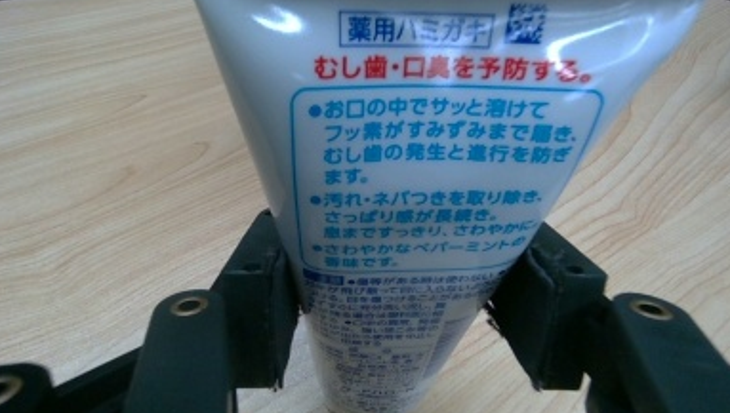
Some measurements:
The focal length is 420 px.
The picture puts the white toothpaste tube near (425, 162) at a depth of 5.4 cm.
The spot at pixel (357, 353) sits 8.5 cm from the camera.
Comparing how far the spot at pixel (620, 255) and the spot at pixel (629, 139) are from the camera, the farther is the spot at pixel (629, 139).
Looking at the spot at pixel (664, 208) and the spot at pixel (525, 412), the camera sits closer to the spot at pixel (525, 412).
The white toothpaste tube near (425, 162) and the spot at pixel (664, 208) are 23.9 cm apart.
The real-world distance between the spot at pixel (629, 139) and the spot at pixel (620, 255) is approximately 9.8 cm.
